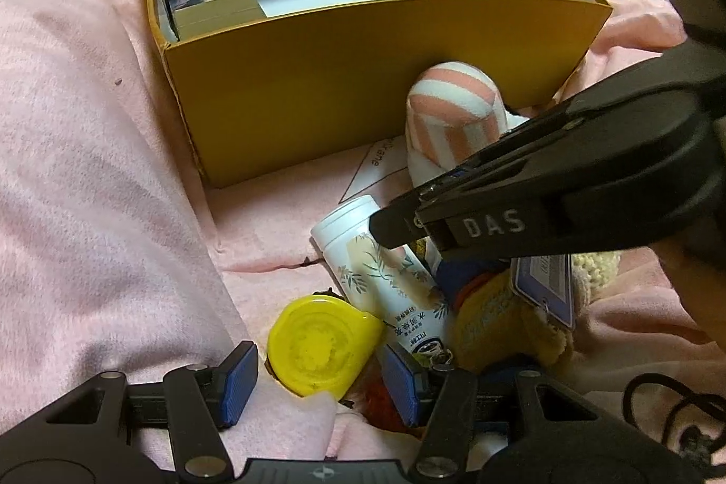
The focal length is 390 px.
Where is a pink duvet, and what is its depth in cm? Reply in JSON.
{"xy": [61, 250], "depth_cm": 9.6}
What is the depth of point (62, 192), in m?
0.10
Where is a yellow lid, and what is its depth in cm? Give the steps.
Position in the image: (321, 340)
Endpoints: (276, 320), (360, 370)
Apparent size = sqrt((360 - 276)**2 + (370 - 320)**2) = 98 px
Physical size ~ 4.5 cm
Distance from the camera = focal length * physical size / apparent size = 390 * 4.5 / 98 = 17.9 cm
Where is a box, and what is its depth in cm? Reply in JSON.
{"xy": [348, 40], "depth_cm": 15.5}
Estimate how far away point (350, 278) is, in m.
0.20
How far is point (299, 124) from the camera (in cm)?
20.0
